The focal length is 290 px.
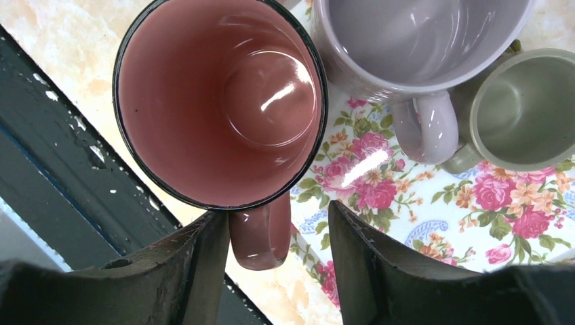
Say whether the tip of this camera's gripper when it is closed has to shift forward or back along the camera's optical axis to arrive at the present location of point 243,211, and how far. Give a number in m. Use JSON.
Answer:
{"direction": "back", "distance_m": 0.019}

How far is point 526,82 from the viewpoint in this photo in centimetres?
18.7

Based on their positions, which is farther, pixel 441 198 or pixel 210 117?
pixel 441 198

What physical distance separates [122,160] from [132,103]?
0.159 meters

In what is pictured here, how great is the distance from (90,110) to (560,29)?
0.359 m

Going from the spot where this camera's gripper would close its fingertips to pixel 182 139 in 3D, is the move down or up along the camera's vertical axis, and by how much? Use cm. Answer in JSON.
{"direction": "up", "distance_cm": 3.3}

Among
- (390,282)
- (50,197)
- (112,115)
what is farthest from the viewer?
(50,197)

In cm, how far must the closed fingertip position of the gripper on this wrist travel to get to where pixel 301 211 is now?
9.9

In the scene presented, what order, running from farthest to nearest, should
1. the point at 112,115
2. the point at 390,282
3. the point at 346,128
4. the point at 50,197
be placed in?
1. the point at 50,197
2. the point at 112,115
3. the point at 346,128
4. the point at 390,282

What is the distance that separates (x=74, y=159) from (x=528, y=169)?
341mm

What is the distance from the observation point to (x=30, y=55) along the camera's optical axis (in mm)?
243

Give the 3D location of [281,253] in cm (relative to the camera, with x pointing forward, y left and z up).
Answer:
(13.8, 0.3, -4.2)

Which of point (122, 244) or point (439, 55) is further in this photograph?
point (122, 244)

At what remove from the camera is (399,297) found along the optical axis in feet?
0.198

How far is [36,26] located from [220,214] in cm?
24.9

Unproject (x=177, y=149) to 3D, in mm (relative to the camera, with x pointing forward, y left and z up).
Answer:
(139, 52, 7)

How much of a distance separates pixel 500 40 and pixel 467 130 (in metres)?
0.053

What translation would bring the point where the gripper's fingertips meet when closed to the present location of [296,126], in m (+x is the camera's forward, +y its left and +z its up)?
(0.028, -0.009, 0.044)

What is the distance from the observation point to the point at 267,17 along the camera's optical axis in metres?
0.118

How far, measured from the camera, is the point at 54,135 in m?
0.256

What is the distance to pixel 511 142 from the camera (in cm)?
19.3

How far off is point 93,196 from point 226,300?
157 mm

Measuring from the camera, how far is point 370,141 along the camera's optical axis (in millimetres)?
224

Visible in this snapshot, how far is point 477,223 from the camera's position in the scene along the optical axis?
23.1cm

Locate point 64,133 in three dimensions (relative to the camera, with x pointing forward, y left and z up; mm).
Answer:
(255, 197, 27)

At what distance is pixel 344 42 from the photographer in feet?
0.671

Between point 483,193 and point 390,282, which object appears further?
point 483,193
